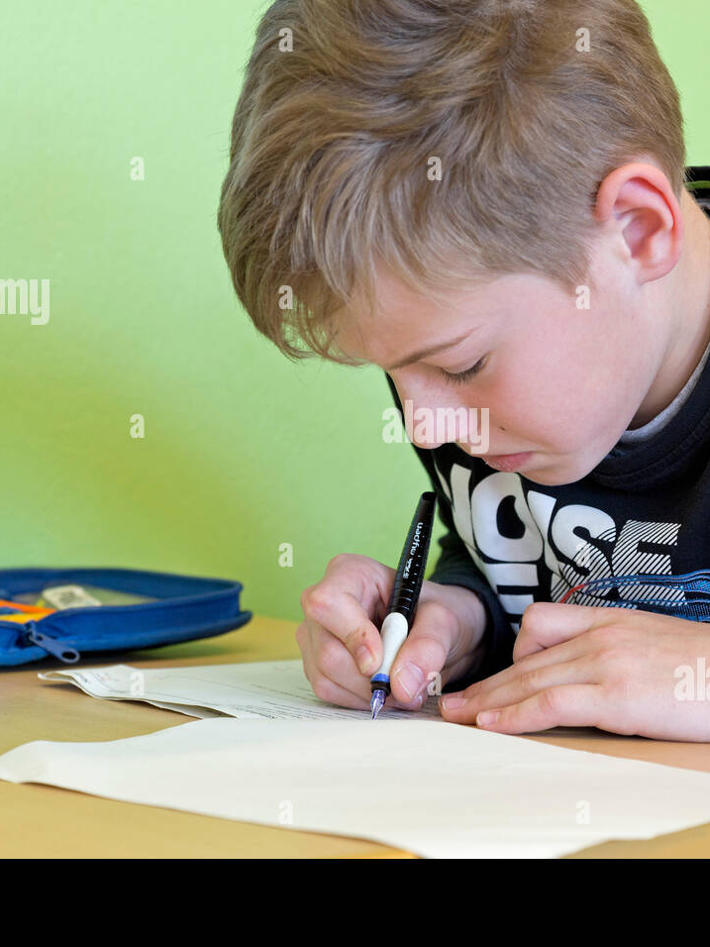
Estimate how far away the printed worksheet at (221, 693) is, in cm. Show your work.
Edge pixels: (40, 675), (363, 716)
Physical size ≈ 22.3 cm
Size in the image = sqrt((363 - 40)^2 + (716 - 675)^2) = 326 px
Focal length ≈ 1280 px
Distance from the camera = focal length * physical size / size in the image = 1280 * 22.3 / 326 = 87.6 cm
